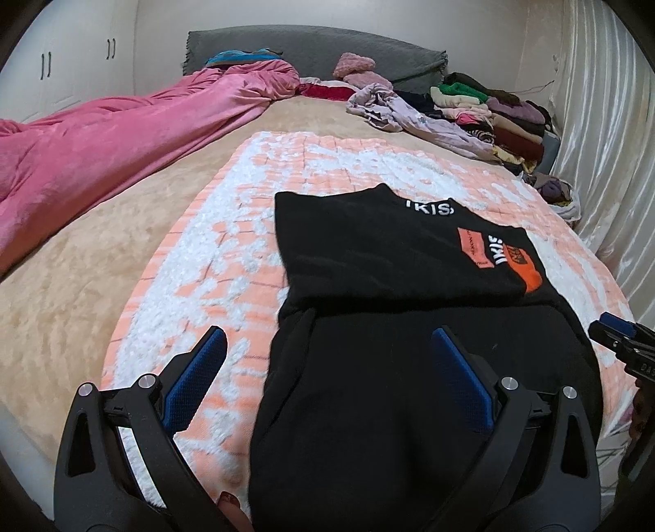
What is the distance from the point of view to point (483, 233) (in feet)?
1.03

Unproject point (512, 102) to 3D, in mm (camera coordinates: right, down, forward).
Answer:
(1432, -1219, 1257)

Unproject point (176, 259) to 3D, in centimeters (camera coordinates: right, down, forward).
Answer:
(-16.0, -0.1, 23.3)

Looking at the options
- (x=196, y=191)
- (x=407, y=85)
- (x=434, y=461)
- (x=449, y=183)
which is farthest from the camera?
(x=407, y=85)

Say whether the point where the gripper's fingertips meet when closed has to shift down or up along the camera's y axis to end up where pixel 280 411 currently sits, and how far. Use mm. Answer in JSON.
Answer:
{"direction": "down", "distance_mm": 56}

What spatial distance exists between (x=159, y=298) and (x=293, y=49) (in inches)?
80.73

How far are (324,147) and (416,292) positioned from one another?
450mm

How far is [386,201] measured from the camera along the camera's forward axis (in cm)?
33.4

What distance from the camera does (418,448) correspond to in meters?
0.13

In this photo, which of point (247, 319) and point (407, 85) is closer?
point (247, 319)

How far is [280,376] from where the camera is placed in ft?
0.47

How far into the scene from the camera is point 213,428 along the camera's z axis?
0.420ft

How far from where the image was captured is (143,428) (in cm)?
4.2

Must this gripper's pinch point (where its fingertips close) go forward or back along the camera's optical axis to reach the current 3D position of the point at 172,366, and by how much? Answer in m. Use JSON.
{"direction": "back", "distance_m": 0.057}

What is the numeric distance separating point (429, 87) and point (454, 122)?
1.616 ft

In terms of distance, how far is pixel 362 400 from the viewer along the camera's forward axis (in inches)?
5.86

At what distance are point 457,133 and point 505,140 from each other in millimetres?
984

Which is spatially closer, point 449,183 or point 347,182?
point 347,182

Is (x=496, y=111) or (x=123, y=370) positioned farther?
(x=496, y=111)

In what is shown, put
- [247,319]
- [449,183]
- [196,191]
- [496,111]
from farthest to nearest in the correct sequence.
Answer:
[496,111]
[449,183]
[196,191]
[247,319]

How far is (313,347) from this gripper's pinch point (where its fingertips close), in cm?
5.3

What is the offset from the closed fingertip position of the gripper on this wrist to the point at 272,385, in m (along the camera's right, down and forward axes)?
(-0.034, 0.042, 0.009)

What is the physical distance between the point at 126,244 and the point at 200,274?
0.13 m

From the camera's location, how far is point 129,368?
0.452 ft

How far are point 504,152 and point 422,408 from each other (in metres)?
1.91

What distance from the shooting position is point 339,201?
0.30 meters

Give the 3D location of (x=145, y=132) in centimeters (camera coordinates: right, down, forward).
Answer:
(-38.4, -27.1, 37.8)
